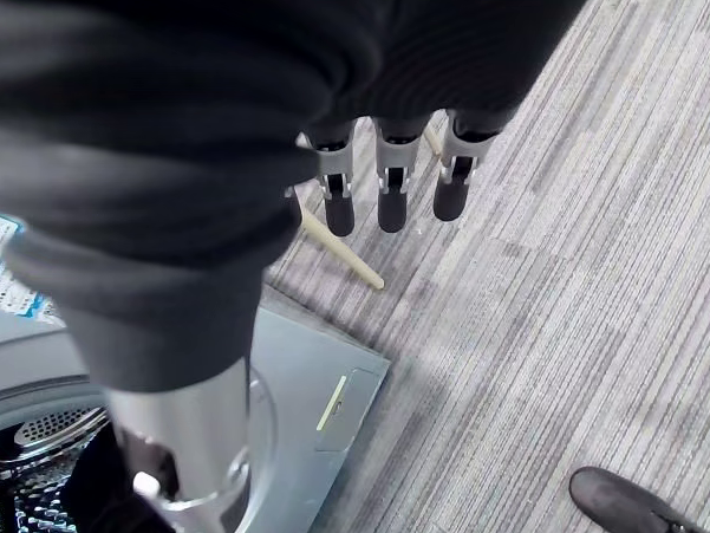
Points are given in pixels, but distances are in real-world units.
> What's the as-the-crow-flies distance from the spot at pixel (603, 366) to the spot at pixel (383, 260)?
41.2cm
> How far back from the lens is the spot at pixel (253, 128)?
5.1cm
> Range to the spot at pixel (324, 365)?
48.9cm
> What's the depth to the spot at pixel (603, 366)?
54.7cm
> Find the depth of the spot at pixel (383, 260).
78.7cm
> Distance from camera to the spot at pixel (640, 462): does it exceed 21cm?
yes
